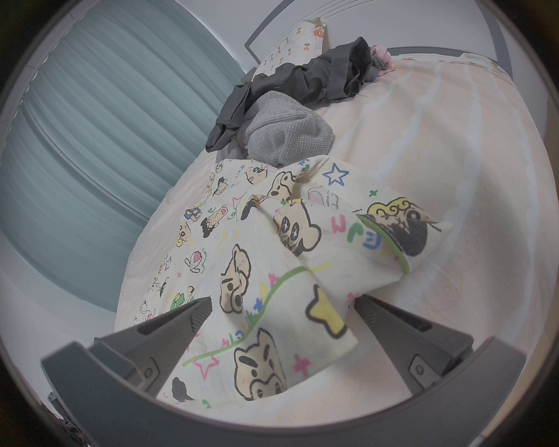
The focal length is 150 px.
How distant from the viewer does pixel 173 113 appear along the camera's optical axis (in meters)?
0.942

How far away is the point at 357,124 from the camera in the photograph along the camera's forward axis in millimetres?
170

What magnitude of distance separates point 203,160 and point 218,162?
444 millimetres

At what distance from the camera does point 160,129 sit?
94.6cm

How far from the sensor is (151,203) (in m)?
1.158

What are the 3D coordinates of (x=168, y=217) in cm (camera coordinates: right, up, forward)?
(-43.2, 2.6, 50.6)

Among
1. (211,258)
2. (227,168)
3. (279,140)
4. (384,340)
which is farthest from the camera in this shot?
(227,168)

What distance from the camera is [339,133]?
0.609 feet

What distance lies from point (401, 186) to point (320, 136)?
109 mm

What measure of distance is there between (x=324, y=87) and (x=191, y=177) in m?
0.591

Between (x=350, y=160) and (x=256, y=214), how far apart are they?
4.77 inches

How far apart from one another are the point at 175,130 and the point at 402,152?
5.146ft

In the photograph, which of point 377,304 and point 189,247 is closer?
point 377,304

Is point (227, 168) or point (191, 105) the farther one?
point (191, 105)

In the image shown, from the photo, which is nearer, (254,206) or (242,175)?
(254,206)

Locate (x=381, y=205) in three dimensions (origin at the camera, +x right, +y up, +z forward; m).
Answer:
(0.075, 0.014, 0.096)

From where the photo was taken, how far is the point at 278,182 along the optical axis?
0.151 meters

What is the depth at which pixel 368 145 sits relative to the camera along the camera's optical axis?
0.143 meters

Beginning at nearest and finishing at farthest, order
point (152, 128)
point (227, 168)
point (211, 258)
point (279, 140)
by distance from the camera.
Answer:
point (279, 140), point (211, 258), point (227, 168), point (152, 128)

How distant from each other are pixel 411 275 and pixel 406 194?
67 mm

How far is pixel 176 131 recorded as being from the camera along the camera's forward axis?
103.8 centimetres

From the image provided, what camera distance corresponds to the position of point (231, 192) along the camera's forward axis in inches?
8.31

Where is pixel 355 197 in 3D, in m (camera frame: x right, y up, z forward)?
(0.062, 0.022, 0.113)
